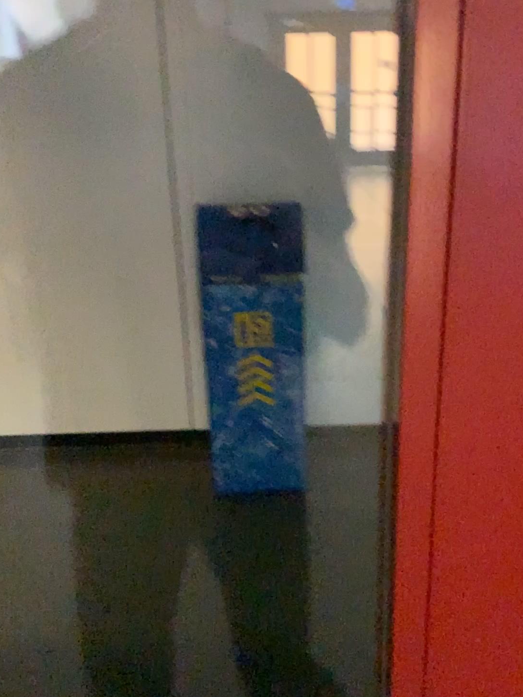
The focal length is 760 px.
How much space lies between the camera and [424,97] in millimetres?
348

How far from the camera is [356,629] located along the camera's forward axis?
2.22 m

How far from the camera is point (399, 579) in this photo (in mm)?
439

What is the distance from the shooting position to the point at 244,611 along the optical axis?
7.54ft

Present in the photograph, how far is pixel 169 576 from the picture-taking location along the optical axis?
249 centimetres

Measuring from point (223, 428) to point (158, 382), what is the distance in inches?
4.8

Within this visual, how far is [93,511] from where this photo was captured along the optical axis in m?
2.86

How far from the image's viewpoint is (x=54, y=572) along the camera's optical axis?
99.3 inches

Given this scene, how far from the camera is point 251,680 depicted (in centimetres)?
203

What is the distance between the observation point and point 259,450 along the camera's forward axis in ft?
3.68

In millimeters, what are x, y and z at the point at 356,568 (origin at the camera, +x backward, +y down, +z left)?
(-2499, 731, -314)

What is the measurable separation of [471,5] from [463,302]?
13 cm

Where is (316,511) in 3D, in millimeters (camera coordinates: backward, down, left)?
(-2822, 608, -206)

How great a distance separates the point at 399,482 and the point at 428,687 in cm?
14

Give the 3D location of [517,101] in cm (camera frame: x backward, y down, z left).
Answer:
(-35, -11, -12)

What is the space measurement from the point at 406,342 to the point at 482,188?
0.28 feet

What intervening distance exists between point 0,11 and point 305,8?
1.10m

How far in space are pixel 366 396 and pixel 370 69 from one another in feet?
4.28
